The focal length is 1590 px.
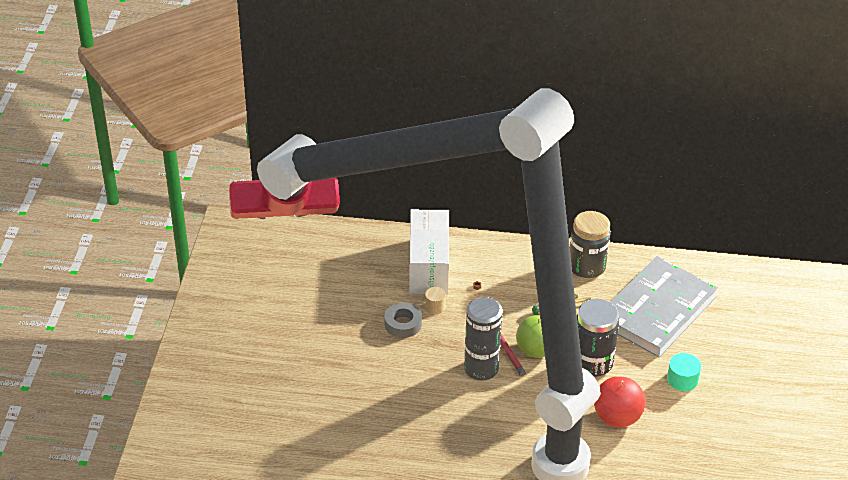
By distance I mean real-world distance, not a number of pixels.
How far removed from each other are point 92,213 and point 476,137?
1987mm

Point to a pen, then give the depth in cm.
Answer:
(512, 357), 243.0 cm

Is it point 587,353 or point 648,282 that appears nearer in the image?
point 587,353

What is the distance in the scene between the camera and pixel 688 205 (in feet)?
9.854

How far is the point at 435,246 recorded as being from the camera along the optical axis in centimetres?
252.3

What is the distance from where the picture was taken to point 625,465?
90.23 inches

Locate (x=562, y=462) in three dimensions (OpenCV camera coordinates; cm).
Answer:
(19.6, 31.5, 224.3)

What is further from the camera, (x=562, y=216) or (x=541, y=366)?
(x=541, y=366)

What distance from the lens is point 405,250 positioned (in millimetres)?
2616

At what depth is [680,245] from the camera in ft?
10.089

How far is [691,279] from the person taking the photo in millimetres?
2543

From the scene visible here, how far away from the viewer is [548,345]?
210.7 centimetres

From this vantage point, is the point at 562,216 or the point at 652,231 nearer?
the point at 562,216

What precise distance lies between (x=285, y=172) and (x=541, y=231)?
1.185 feet

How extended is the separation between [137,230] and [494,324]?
1584mm

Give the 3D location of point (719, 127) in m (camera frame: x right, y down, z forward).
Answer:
(0.534, -0.203, 2.869)

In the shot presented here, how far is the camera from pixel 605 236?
2.518m

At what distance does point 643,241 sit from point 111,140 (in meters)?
1.498
